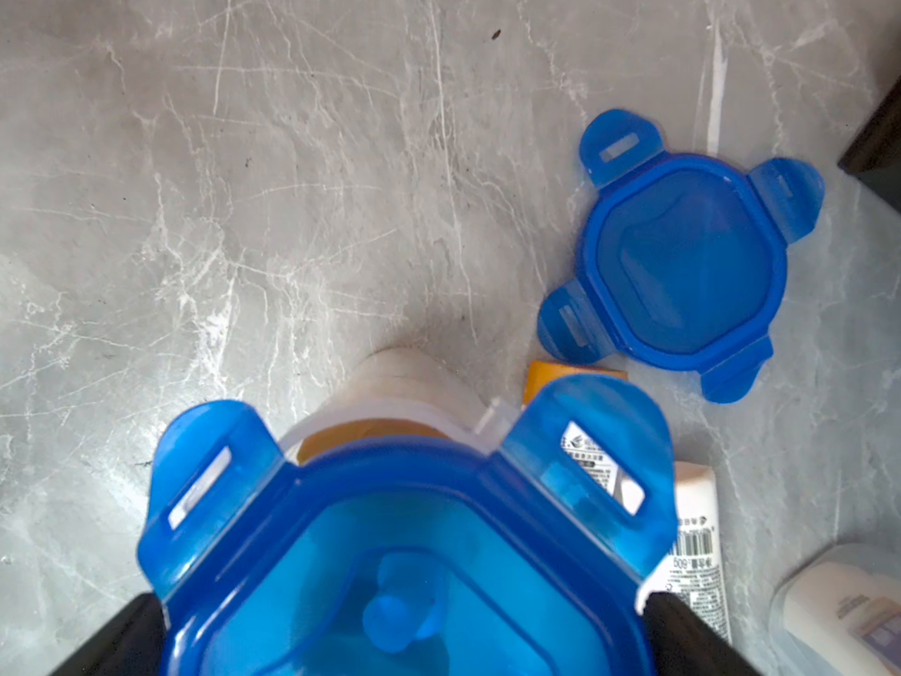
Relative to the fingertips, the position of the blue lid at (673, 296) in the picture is higher.
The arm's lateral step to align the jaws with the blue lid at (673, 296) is 4.4 in to the right.
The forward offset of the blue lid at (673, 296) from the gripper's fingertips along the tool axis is 5.4 in.
